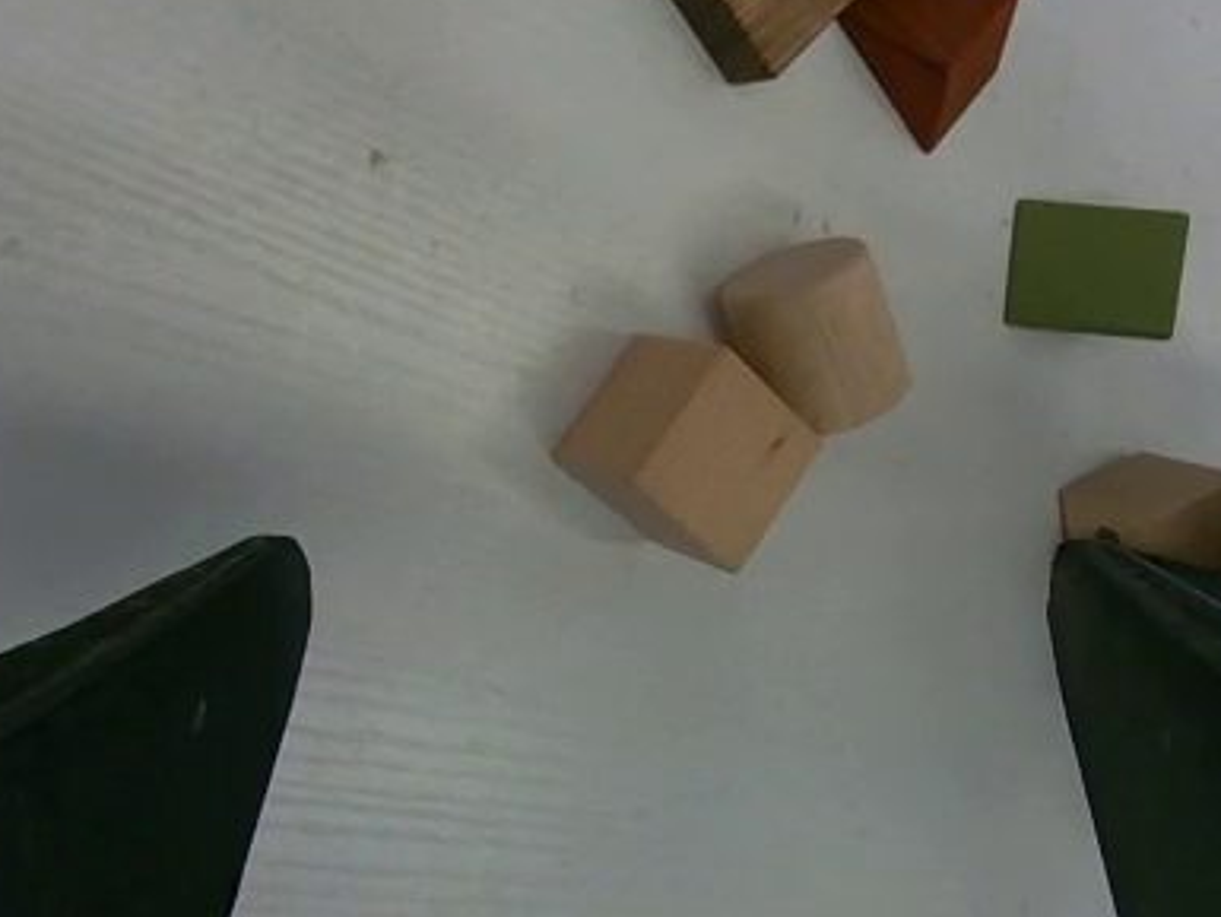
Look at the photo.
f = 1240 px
1. From the camera's view, to reach the cylinder, which way must the green block near (1098, 268) travel horizontally?
A) left
B) right
A
2. if the fingers only open to 7 cm, is the green block near (1098, 268) too wide for them?
A) Yes
B) No
B
3. To get the green block near (1098, 268) onto the dark red block near (943, 33), is the required image direction down or up?
A) up
B) down
A
4. Should the dark red block near (943, 33) go down or up in the frame in order to reach the cylinder?
A) down
B) up
A
5. camera fixed. does the dark red block near (943, 33) move left or right to get centred horizontally?
A) left
B) right
A
